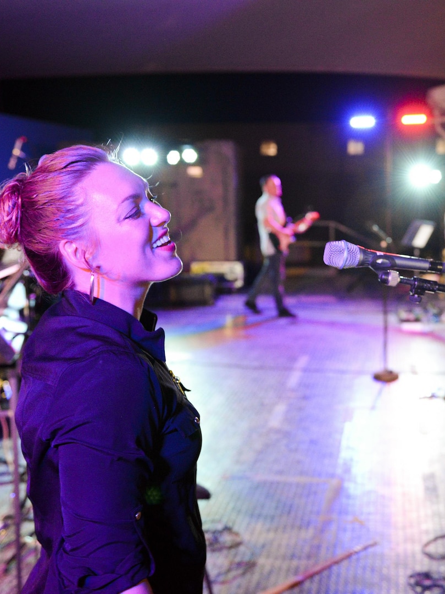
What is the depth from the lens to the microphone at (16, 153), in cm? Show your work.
Opposite edges: (23, 136), (12, 170)
Actual size across the view ≈ 28.8 cm
Apparent size = sqrt((23 - 12)^2 + (170 - 136)^2) = 36 px
Focal length ≈ 570 px
Depth = focal length * actual size / apparent size = 570 * 28.8 / 36 = 456.0 cm
